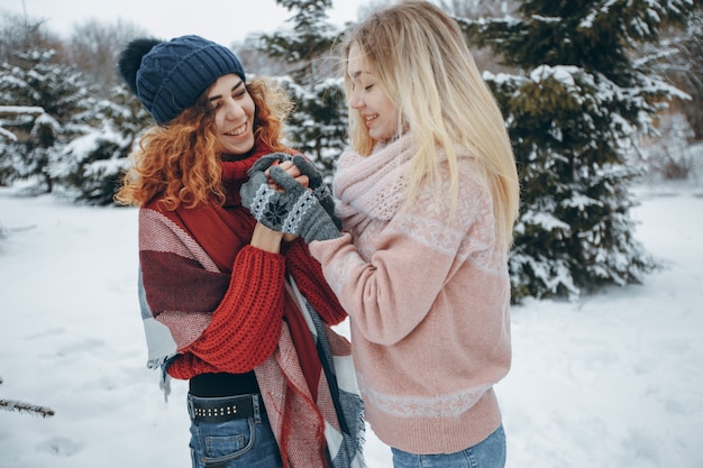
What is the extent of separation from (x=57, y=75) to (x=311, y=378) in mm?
14865

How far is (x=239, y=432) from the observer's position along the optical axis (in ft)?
4.42

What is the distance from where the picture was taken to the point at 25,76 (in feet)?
38.7

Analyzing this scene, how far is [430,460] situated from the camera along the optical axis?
119 centimetres

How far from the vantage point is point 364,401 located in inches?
53.3

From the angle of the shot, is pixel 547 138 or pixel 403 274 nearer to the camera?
pixel 403 274

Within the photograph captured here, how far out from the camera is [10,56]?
530 inches

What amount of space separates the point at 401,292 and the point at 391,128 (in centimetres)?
51

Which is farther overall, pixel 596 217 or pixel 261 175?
pixel 596 217

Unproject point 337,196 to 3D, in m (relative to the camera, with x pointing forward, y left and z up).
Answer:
(1.33, 0.04, 0.11)

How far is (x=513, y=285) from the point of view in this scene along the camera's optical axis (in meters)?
4.56

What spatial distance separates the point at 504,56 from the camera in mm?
4930

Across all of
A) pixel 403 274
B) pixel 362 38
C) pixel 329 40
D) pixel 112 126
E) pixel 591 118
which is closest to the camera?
pixel 403 274

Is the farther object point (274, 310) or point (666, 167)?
point (666, 167)

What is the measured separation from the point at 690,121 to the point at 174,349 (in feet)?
55.7

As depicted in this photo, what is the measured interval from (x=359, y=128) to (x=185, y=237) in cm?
70

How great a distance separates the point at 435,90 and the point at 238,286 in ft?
2.52

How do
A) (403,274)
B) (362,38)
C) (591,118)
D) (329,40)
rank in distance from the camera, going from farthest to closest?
(329,40), (591,118), (362,38), (403,274)

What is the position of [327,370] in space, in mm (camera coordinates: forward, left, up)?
(1488, 84, -475)

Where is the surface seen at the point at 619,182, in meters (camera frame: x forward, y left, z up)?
(4.70, -2.93, 0.57)

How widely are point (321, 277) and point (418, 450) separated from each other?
1.97 feet

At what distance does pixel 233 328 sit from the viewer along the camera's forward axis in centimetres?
122

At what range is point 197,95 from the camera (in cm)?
145
